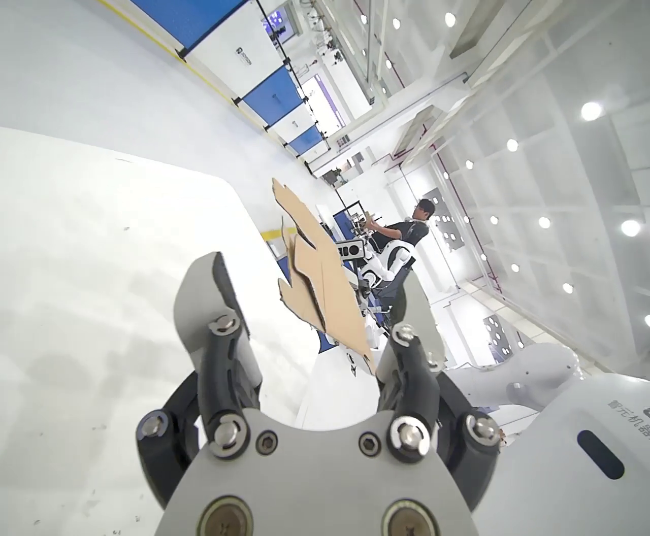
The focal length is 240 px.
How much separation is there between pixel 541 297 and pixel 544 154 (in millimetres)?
3466

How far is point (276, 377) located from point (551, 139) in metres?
5.675

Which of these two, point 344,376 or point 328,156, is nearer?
point 344,376

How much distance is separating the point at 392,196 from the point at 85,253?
314.30 inches

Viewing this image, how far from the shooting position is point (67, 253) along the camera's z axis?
0.855ft

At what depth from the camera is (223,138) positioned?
285.1 cm

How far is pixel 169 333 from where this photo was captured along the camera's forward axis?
0.334 metres

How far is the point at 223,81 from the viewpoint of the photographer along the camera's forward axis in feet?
11.535

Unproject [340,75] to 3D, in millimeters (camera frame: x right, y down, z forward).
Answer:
(658, -5365, 6323)

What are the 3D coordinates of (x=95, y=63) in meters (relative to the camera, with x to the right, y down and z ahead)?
(-1.459, -1.396, 1.421)

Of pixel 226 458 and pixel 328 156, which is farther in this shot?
pixel 328 156

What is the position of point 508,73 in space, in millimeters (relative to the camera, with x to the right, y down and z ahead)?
(3331, -3502, 3861)

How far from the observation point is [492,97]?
441.7cm

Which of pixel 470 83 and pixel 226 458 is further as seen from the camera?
pixel 470 83

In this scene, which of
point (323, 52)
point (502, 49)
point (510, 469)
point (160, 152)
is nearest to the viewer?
point (510, 469)

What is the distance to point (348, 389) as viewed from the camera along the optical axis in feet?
8.695

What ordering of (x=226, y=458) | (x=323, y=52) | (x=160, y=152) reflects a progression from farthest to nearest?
(x=323, y=52)
(x=160, y=152)
(x=226, y=458)

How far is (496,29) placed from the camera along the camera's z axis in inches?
139.52

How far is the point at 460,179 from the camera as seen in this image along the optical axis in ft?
21.962

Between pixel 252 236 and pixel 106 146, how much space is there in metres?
1.275

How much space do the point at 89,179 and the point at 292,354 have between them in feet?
1.665

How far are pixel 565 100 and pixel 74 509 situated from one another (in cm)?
564.9

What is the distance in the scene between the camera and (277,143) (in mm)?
5576
